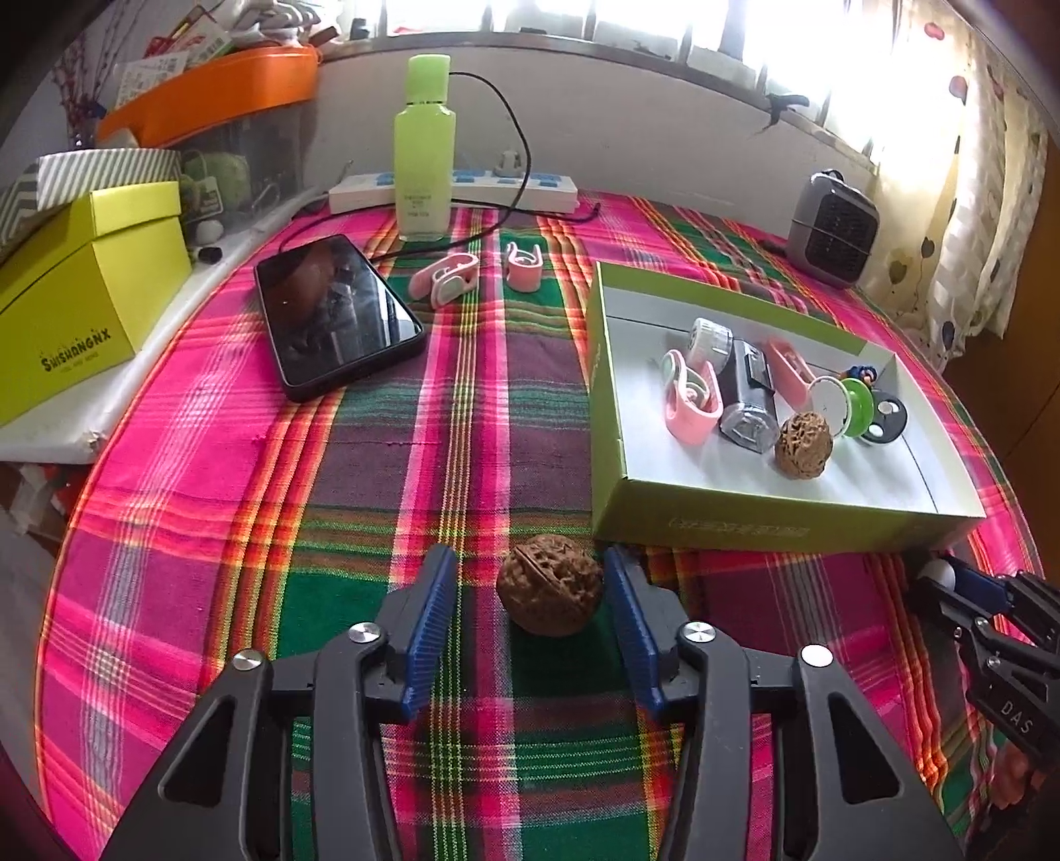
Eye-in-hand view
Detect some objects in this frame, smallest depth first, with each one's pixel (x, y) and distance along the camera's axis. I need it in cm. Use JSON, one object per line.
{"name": "brown walnut", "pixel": [548, 585], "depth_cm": 10.3}
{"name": "brown walnut", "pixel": [803, 449], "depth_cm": 14.7}
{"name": "yellow-green shoe box", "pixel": [870, 501], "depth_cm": 16.0}
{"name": "pink plastic clip", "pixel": [693, 405], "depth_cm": 17.2}
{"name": "black smartphone", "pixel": [332, 320], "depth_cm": 19.0}
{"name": "pink plastic clip", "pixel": [791, 377], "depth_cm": 19.2}
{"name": "green plastic bottle", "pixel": [424, 131], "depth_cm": 21.7}
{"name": "pink plastic clip", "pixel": [456, 275], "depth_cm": 21.9}
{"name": "pink plastic clip", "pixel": [522, 269], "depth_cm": 22.7}
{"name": "gray portable heater", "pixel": [833, 232], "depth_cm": 32.6}
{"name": "white power strip", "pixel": [544, 193], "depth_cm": 34.1}

